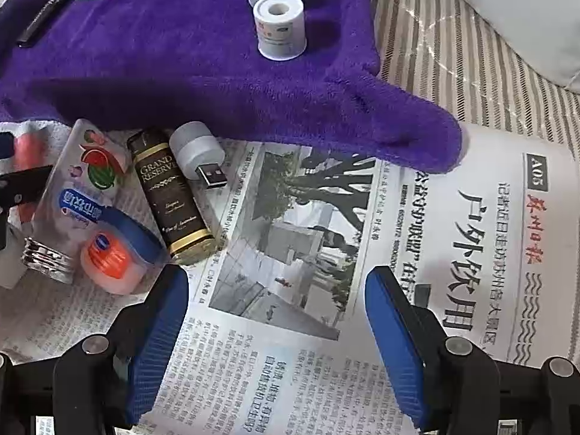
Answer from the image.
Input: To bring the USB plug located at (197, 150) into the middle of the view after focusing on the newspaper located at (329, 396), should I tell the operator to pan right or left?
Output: left
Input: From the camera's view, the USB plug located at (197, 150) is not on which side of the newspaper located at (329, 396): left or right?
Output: right
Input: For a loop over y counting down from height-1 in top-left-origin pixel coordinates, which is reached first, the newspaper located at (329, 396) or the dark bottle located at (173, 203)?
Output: the newspaper
